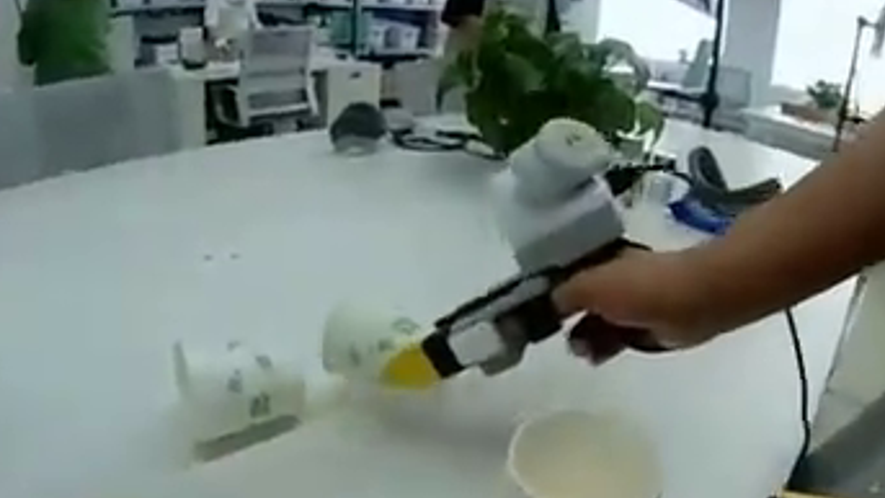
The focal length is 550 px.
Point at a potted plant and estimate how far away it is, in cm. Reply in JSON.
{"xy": [543, 81], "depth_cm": 81.4}
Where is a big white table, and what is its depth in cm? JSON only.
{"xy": [109, 334], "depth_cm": 44.1}
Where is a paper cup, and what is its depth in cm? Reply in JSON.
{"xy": [241, 388], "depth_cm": 32.7}
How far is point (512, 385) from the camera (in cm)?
43.9
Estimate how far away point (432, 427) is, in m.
0.384
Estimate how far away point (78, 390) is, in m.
0.361
